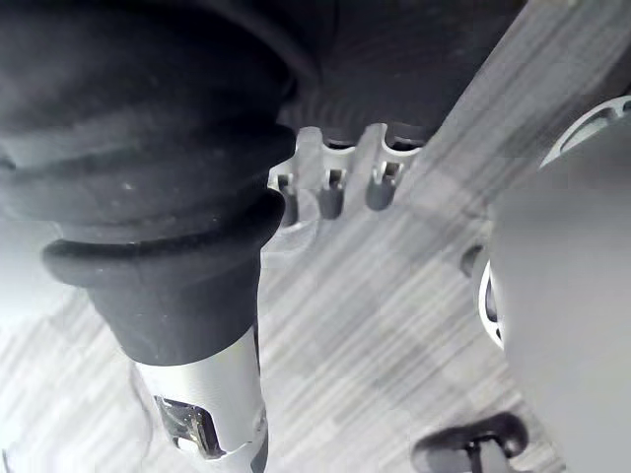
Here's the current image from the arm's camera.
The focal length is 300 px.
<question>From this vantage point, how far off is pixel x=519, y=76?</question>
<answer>54.2 centimetres</answer>
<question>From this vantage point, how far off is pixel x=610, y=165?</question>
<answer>14.4 centimetres</answer>
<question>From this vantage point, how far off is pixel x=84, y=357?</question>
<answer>97.4 centimetres</answer>
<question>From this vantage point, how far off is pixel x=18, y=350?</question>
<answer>114.4 centimetres</answer>
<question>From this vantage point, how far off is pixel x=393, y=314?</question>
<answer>62.4 centimetres</answer>
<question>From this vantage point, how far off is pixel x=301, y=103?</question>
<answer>7.1 centimetres</answer>
